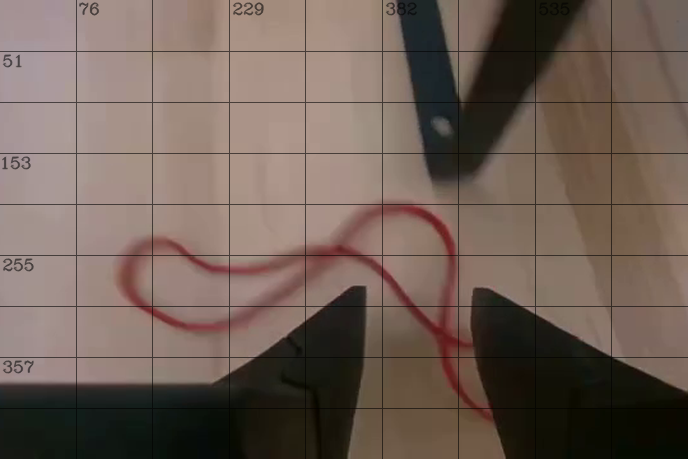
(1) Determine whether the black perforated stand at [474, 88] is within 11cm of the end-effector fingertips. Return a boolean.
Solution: True
